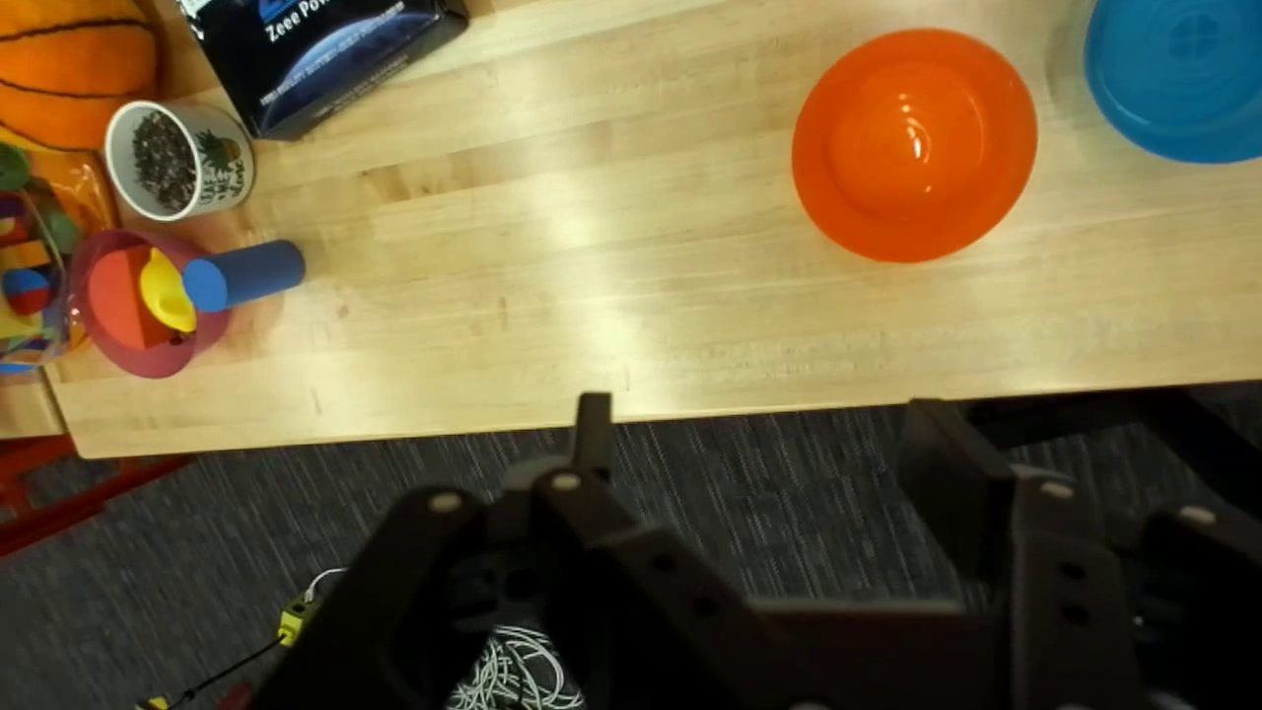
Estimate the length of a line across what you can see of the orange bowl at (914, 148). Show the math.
Actual span ≈ 12.4 cm
Edge pixels: (793, 145), (1036, 145)
Span in pixels = 1036 − 793 = 243 px
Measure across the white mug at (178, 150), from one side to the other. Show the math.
Actual span ≈ 8.1 cm
Edge pixels: (178, 104), (178, 220)
Span in pixels = 220 − 104 = 116 px
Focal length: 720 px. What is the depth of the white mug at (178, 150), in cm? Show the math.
Distance from the camera = focal length × actual span ÷ span in pixels = 720 × 8.1 ÷ 116 = 50.3 cm
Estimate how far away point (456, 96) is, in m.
0.492
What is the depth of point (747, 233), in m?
0.467
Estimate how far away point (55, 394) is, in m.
0.685
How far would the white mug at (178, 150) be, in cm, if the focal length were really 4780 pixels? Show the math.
Distance from the camera = focal length × actual span ÷ span in pixels = 4780 × 8.1 ÷ 116 = 333.8 cm
